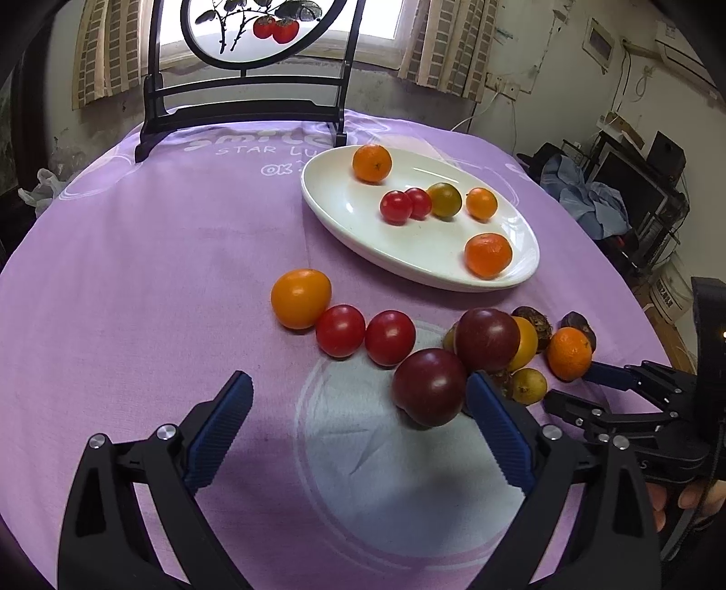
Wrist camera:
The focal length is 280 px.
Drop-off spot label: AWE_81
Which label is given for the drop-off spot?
The drop-off spot label is AWE_81.
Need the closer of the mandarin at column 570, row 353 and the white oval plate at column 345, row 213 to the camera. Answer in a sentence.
The mandarin sits closer.
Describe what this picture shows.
A gripper with blue pads reaches over a table with a purple cloth, where small round fruits lie near and on a white dish, while another gripper is at the right.
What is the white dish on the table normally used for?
Holding or serving food
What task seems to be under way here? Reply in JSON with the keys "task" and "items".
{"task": "sorting or moving fruit with grippers", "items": ["small round fruits", "white plate"]}
